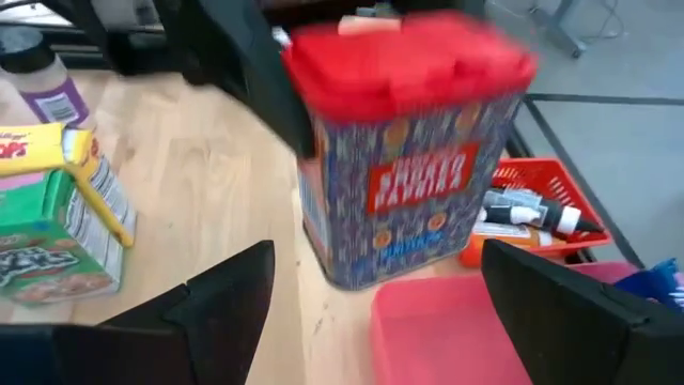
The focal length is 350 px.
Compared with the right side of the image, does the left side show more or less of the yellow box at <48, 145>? More
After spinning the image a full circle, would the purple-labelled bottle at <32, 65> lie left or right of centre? Left
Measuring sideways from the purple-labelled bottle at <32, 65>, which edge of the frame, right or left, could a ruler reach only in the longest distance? Right
